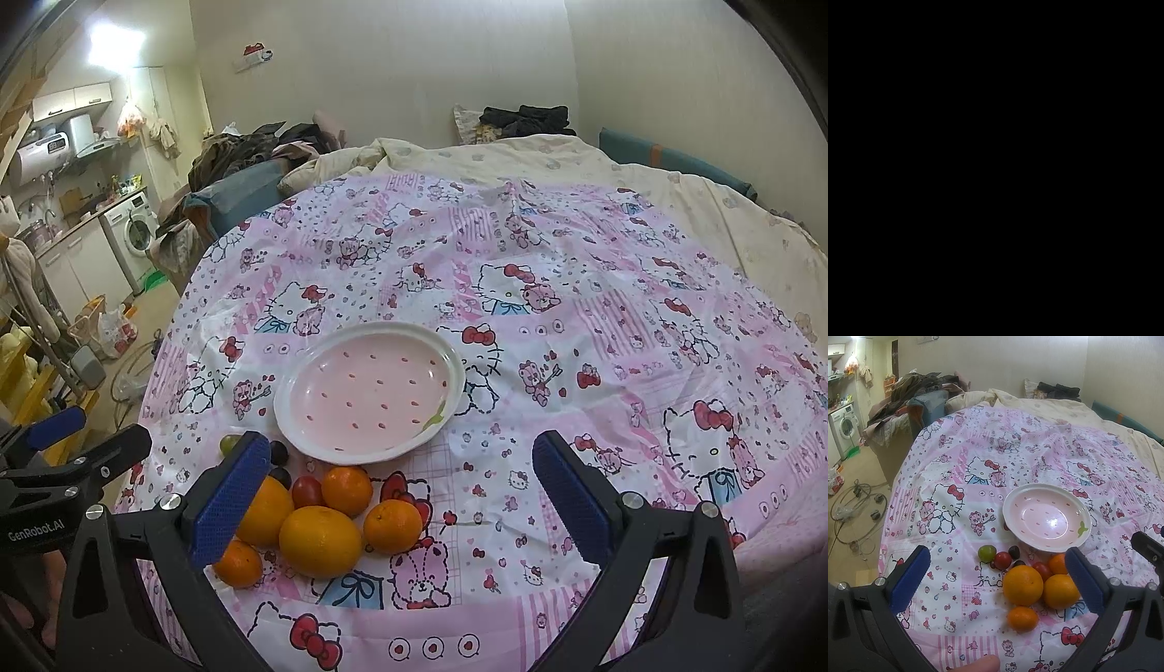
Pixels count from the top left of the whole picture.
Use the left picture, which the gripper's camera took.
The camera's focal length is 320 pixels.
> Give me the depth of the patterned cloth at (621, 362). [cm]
Roughly 30 cm.
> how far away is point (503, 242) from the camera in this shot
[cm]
Roughly 52 cm.
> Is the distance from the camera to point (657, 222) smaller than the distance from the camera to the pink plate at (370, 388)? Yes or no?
No.
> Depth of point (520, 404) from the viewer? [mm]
Roughly 299 mm.
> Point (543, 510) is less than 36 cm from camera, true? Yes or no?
Yes.
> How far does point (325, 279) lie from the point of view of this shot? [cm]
Roughly 52 cm.
